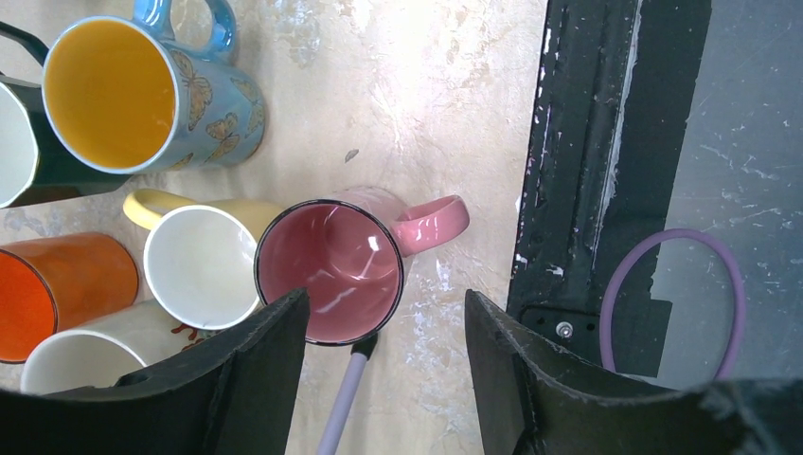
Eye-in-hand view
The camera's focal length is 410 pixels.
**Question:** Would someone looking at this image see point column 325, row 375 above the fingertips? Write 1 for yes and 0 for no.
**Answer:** 0

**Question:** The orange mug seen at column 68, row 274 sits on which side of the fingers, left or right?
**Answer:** left

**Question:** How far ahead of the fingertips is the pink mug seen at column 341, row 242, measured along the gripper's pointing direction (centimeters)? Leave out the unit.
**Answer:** 13.8

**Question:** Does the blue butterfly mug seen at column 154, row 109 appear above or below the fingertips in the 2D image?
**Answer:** above

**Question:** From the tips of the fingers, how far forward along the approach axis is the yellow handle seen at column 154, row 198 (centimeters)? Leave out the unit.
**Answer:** 11.9

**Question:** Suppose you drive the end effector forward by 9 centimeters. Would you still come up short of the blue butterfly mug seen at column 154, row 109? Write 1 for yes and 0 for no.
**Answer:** 1

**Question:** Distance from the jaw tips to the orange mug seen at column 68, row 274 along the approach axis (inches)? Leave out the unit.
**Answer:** 3.9

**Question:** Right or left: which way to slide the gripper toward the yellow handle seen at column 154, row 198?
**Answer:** left

